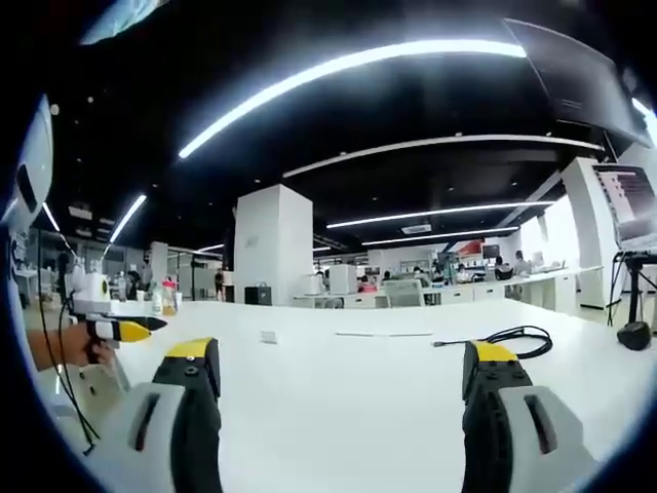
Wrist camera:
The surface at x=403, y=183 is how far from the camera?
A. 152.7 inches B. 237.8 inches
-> A
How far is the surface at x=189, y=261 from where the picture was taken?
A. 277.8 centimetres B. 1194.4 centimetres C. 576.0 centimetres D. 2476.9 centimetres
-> C
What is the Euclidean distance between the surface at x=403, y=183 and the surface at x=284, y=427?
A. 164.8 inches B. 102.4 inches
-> A
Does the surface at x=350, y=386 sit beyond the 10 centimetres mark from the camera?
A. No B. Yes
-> B
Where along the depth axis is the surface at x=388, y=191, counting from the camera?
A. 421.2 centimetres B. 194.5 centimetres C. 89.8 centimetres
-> A
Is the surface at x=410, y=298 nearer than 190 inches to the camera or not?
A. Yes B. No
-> A
